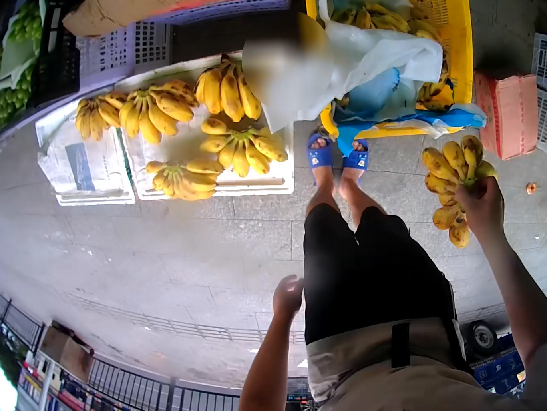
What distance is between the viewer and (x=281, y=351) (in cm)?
47.8

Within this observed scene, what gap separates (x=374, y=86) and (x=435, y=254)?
1.177 m

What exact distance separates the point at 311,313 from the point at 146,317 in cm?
206.0

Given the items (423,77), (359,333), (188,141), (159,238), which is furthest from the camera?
(159,238)

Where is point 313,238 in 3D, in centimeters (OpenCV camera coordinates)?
(9.9, 8.2, 60.5)

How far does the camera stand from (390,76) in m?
0.570

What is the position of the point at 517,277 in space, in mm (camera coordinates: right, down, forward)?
(400, 119, 245)

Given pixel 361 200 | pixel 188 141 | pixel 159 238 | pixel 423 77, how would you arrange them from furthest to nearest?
1. pixel 159 238
2. pixel 361 200
3. pixel 188 141
4. pixel 423 77

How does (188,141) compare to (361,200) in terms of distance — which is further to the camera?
(361,200)

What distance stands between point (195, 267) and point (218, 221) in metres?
0.419

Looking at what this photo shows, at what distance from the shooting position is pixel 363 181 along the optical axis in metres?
1.095

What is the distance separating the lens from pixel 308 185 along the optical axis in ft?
3.711

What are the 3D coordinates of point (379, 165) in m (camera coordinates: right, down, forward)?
(0.473, -0.183, 1.029)

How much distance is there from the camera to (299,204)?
1.184m

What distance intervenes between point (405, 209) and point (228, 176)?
898 mm

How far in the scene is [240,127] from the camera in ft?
2.142

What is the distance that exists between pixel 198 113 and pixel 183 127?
0.231ft

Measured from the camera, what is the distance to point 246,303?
5.394 ft

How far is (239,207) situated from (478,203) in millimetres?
1047

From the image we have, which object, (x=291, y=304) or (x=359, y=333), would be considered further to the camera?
(x=291, y=304)

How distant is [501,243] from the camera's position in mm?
272

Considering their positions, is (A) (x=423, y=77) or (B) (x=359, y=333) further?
(A) (x=423, y=77)

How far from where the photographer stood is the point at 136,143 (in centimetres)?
73.7
